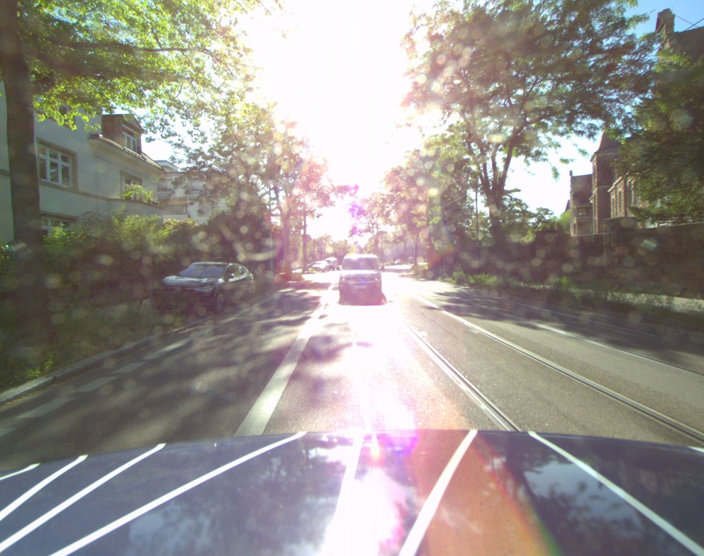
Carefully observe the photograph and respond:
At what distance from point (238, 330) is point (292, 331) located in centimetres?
142

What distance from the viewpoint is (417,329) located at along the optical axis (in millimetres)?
7953

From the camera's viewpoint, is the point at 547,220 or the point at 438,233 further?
the point at 547,220

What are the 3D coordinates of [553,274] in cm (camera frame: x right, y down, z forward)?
(1015, -19, 1645)

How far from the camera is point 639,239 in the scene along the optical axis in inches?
449

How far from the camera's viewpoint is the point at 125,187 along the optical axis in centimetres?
2053

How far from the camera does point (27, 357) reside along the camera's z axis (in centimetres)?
539

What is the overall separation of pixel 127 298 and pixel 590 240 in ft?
61.2

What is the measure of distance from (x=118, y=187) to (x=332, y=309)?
16510 millimetres

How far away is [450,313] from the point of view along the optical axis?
398 inches

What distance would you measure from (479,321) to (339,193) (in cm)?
3013

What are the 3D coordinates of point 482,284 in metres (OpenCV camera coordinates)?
(6.65, 0.28, 16.76)

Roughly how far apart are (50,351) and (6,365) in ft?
2.02

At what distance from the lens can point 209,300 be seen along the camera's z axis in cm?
992

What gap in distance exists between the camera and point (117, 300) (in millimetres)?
12203

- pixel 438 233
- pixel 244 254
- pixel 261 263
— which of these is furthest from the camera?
pixel 438 233

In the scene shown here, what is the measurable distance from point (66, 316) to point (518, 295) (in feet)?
44.6

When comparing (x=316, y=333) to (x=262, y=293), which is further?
(x=262, y=293)

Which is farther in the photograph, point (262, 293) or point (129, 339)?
point (262, 293)

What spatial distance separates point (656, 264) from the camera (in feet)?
35.5

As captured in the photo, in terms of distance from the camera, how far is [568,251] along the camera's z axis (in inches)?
597

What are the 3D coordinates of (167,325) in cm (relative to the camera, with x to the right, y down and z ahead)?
(-418, 106, 776)

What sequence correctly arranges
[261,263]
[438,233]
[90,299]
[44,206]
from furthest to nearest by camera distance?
1. [438,233]
2. [261,263]
3. [44,206]
4. [90,299]
